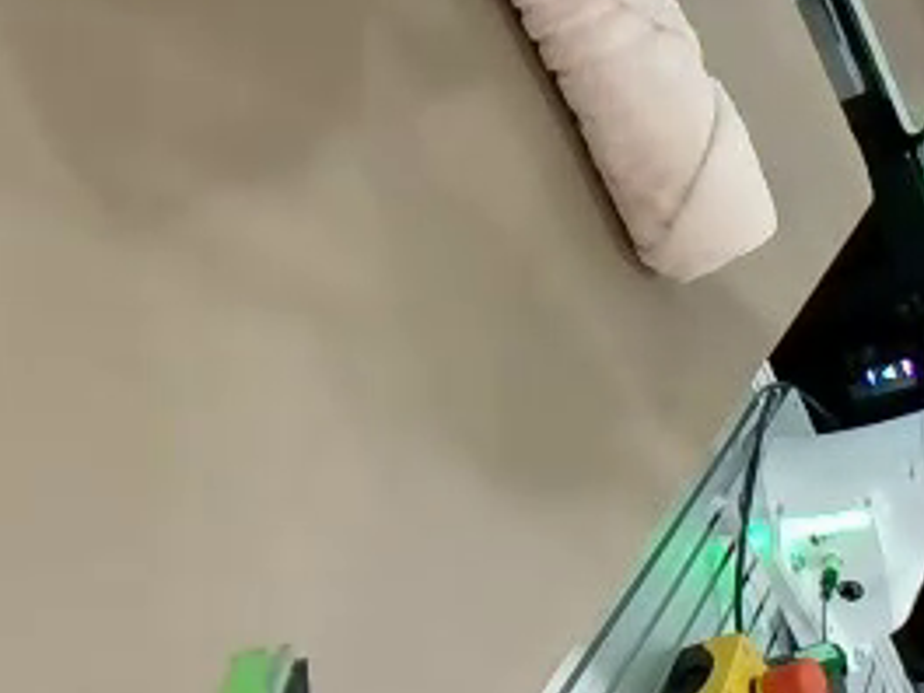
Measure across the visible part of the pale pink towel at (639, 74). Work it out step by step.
Real span ≈ 7.5 cm
Edges: (569, 110), (701, 44)
Apparent span = √((701 - 569)² + (110 - 44)²) = 148 px
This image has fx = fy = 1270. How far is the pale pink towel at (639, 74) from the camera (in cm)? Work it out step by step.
Distance = focal length · real span / apparent span = 1270 · 7.5 / 148 = 64.4 cm
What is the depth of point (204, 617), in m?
0.346
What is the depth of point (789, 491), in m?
1.071
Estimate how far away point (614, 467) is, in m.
0.584
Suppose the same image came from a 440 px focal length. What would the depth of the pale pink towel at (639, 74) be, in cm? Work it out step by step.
Distance = focal length · real span / apparent span = 440 · 7.5 / 148 = 22.3 cm
